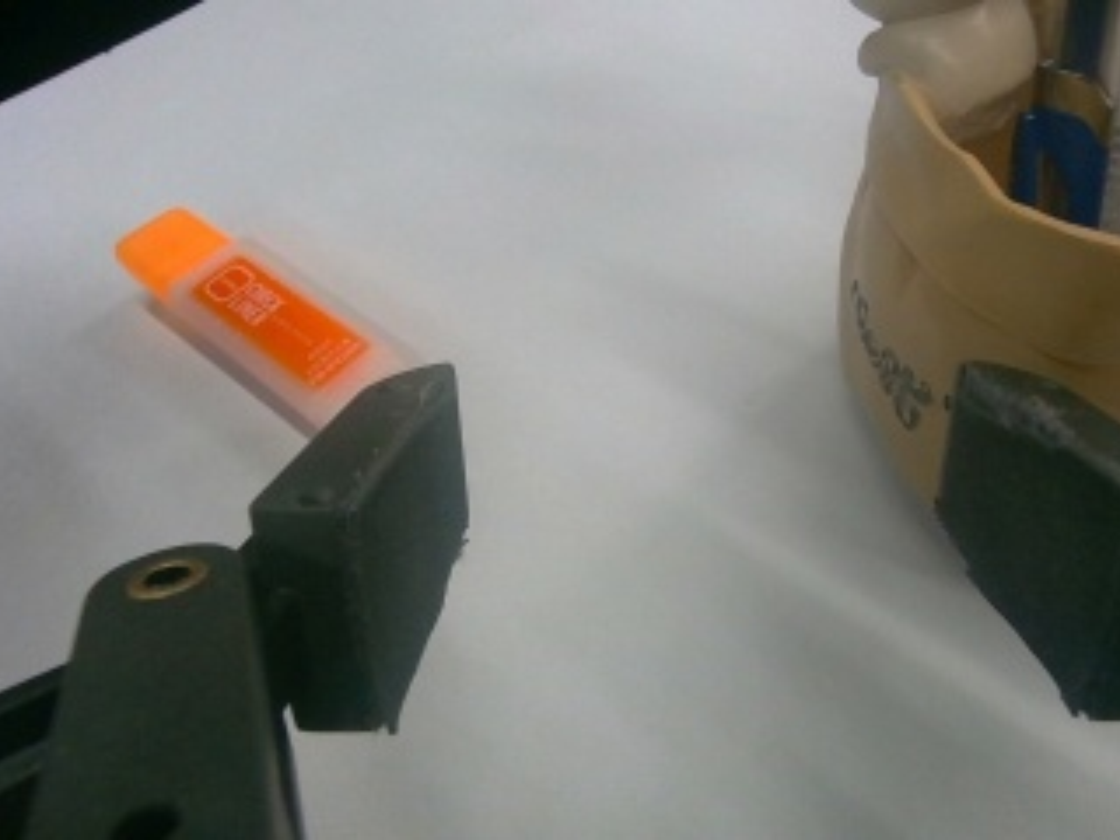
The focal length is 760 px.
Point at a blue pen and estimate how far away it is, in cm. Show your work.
Location: (1062, 141)
Edge pixels: (1033, 108), (1110, 114)
Apparent size = sqrt((1110 - 1033)^2 + (114 - 108)^2) = 77 px
Actual size: about 1.1 cm
Distance = focal length * actual size / apparent size = 760 * 1.1 / 77 = 10.9 cm
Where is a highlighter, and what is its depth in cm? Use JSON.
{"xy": [281, 337], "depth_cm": 19.3}
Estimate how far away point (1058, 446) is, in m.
0.074
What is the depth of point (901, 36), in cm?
10.6
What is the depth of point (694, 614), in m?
0.146
